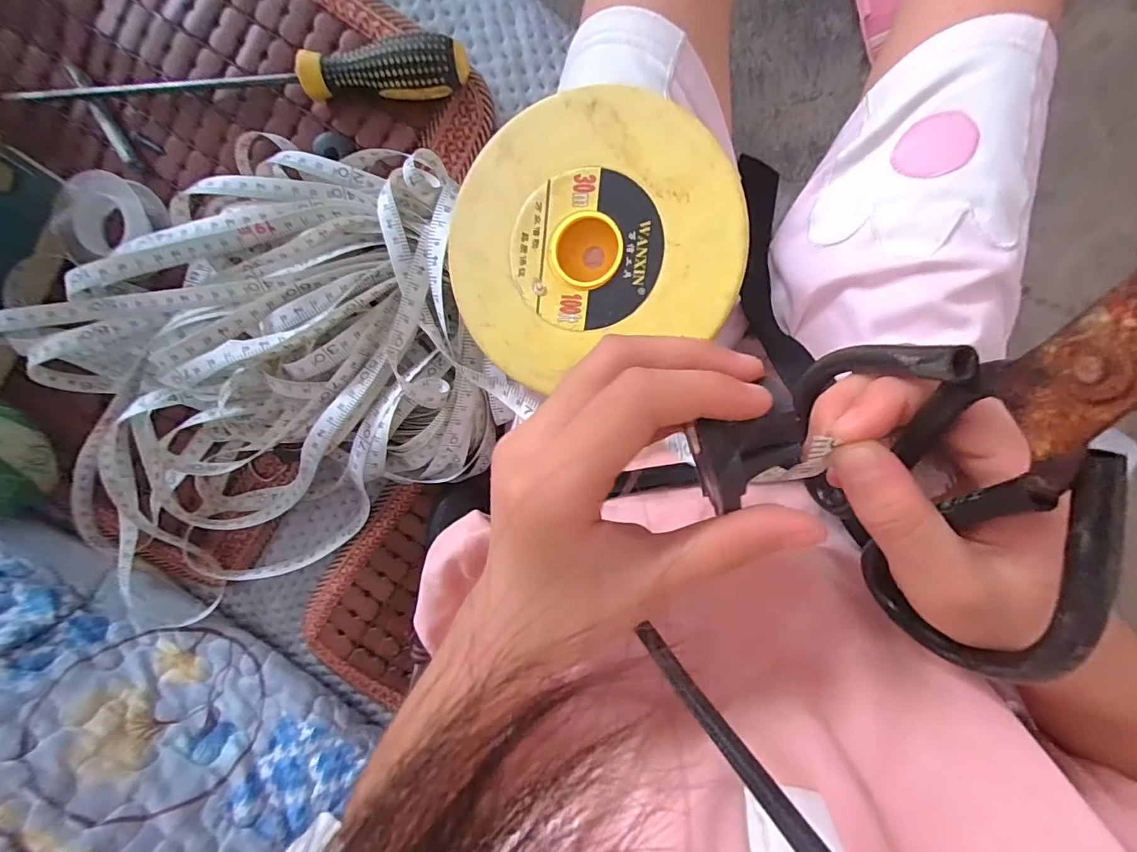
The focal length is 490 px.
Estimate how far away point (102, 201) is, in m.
0.31
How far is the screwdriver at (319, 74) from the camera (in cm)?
30.4
